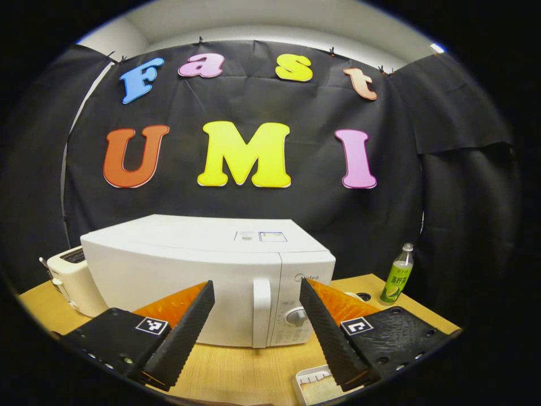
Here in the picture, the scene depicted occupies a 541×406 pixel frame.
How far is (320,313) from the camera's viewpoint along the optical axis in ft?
0.300

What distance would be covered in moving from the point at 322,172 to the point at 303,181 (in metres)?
0.083

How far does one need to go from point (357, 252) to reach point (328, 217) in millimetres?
220

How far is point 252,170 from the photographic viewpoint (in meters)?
0.639

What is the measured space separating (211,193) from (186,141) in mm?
250

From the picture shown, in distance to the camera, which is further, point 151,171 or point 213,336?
point 151,171

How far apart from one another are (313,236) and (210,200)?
16.01 inches

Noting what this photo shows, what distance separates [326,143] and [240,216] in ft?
1.533

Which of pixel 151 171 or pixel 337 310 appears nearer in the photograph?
pixel 337 310

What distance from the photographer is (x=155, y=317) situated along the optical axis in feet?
0.230

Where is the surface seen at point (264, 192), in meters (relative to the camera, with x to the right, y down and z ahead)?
(-0.021, -0.042, 0.643)

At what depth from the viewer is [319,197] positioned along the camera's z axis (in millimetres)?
653

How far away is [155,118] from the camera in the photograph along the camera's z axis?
549 mm

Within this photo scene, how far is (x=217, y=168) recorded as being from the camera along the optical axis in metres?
0.615

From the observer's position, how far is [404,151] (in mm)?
683

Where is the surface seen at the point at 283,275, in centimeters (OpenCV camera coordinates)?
(1.6, 10.1, 20.5)

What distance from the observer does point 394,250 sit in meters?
0.686

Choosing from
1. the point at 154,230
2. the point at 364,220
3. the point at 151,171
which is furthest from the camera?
the point at 364,220

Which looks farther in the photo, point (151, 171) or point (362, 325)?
point (151, 171)

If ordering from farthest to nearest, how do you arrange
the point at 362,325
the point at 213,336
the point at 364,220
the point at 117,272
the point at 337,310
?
the point at 364,220
the point at 213,336
the point at 117,272
the point at 337,310
the point at 362,325

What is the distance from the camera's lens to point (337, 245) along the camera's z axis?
2.156ft

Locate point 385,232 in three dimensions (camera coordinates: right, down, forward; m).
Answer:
(0.511, 0.145, 0.675)

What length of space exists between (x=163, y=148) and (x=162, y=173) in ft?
0.372
